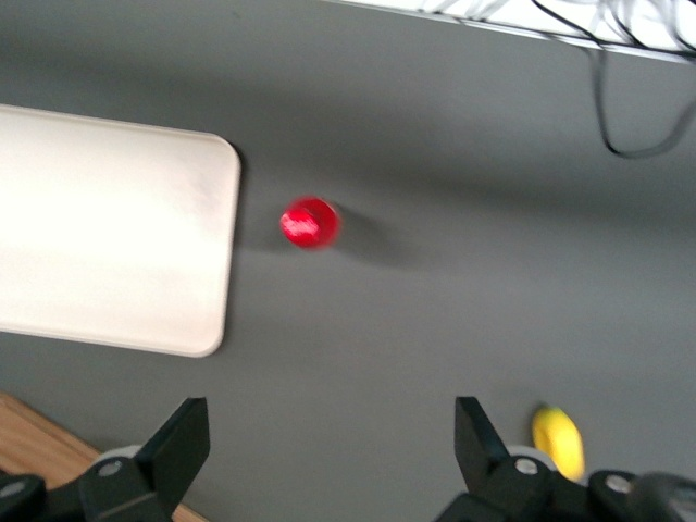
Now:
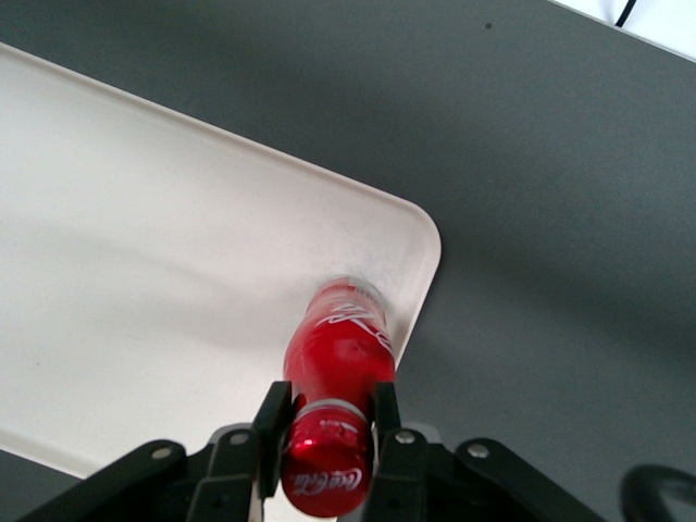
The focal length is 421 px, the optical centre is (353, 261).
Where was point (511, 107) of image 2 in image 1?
[261, 63]
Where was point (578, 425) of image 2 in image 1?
[351, 248]
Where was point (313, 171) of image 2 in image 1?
[153, 131]
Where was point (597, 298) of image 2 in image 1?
[343, 168]
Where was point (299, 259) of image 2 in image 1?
[160, 186]
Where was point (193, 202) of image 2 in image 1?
[89, 167]
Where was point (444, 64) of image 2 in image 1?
[214, 47]
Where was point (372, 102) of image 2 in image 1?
[177, 81]
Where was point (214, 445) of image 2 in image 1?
on the gripper
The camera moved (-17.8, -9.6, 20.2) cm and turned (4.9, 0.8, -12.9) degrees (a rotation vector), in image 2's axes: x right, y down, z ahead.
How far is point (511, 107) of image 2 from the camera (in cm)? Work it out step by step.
Same point in image 1: (261, 63)
Lens distortion: small
Without the rotation = (261, 63) rotated by (-4.9, -0.8, 12.9) degrees = (299, 89)
Parallax in x = 299 − 511 = -212 px
Pixels from centre = 299 − 353 = -54 px
Depth = (focal length × move right − pixels from centre × move ahead) / parallax = (421 × (-17.8) − (-54) × 20.2) / (-212) = (-7493.8 − (-1090.8)) / (-212) = -6403 / (-212) = 30.2 cm
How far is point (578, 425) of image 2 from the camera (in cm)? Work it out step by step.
Same point in image 1: (351, 248)
Lens distortion: small
Without the rotation = (351, 248) rotated by (-4.9, -0.8, 12.9) degrees = (344, 283)
Parallax in x = 344 − 578 = -234 px
Pixels from centre = 344 − 353 = -9 px
Depth = (focal length × move right − pixels from centre × move ahead) / parallax = (421 × (-17.8) − (-9) × 20.2) / (-234) = (-7493.8 − (-181.8)) / (-234) = -7312 / (-234) = 31.2 cm
